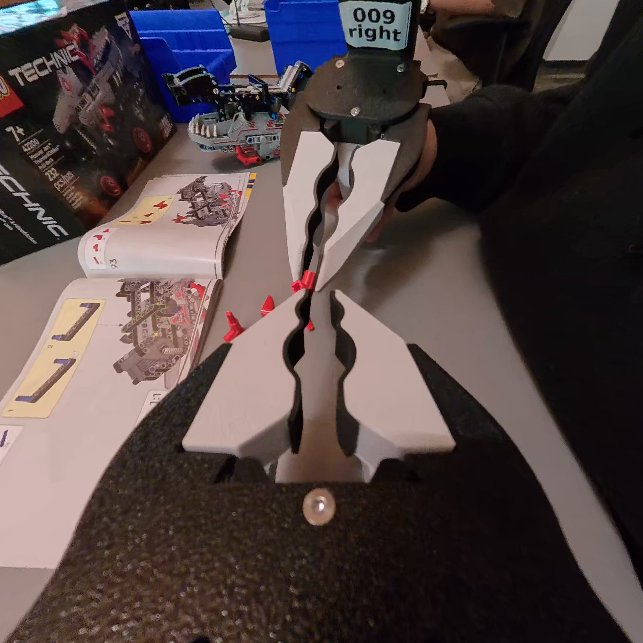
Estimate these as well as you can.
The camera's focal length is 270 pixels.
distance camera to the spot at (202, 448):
2.5 inches
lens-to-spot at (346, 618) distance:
1.5 inches
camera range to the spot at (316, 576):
1.6 inches
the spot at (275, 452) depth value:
2.8 inches
